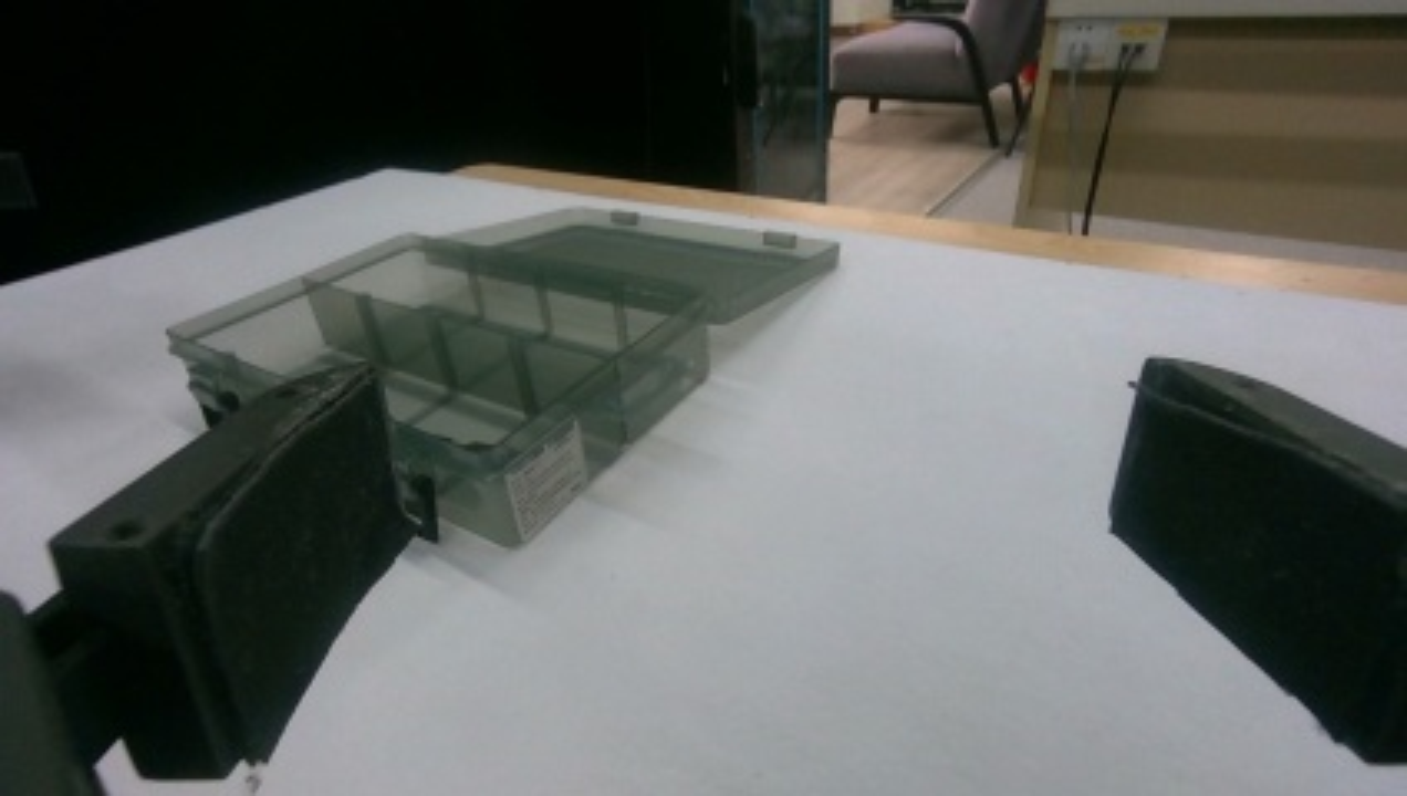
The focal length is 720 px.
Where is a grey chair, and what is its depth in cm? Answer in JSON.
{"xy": [947, 41], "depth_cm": 272.3}
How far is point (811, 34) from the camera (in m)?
1.883
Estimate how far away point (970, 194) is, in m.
2.555
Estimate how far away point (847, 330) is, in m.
0.352
